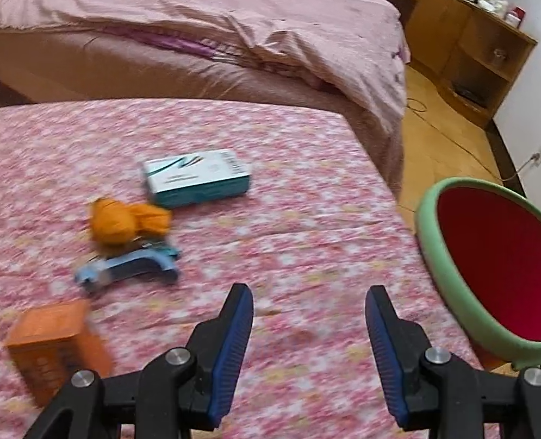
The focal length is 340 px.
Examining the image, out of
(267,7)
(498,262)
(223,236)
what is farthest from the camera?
(267,7)

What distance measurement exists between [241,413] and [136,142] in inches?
10.86

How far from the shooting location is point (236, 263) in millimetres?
256

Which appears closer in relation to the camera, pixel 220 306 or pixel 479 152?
pixel 220 306

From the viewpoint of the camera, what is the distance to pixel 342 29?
739 mm

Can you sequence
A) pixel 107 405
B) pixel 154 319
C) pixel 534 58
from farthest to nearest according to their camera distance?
pixel 534 58
pixel 154 319
pixel 107 405

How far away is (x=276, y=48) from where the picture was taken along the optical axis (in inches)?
27.55

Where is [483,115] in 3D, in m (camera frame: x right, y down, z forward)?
(1.524, -0.755, 1.981)

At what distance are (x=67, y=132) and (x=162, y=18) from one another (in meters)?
0.645

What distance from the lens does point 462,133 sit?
1.882m

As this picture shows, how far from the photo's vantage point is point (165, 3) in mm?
805

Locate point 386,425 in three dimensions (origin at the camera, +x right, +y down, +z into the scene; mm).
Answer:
(73, 140, 185)

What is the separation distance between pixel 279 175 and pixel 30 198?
250 millimetres

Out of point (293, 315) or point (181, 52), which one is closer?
point (293, 315)

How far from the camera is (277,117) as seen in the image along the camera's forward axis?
412 millimetres

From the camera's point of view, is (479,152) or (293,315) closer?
(293,315)

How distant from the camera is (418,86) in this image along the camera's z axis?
2.263 metres

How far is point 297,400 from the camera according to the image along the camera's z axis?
0.631ft

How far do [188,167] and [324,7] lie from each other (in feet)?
4.078

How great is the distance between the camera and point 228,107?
404 mm

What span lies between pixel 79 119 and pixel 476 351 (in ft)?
1.623

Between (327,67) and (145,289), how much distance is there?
0.619 meters

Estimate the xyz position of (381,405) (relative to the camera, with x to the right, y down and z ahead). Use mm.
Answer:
(72, 129, 195)
